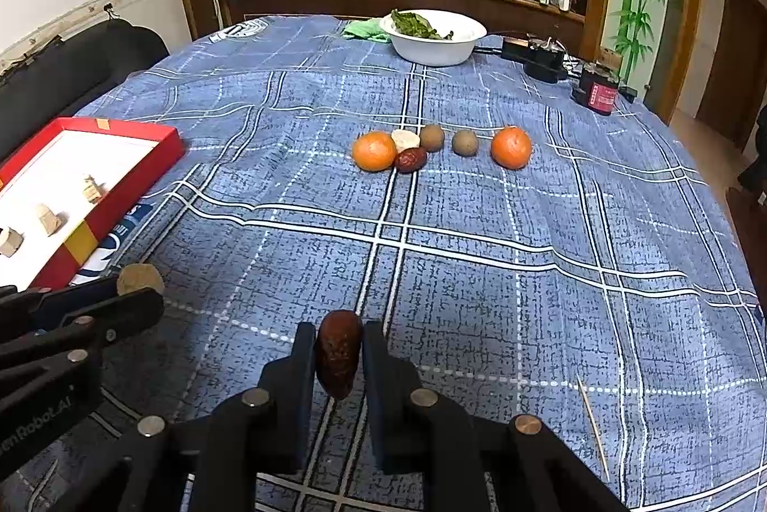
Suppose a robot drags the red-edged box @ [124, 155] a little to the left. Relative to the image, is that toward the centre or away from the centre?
Away from the centre.

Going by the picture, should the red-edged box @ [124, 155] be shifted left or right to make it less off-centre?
Right.

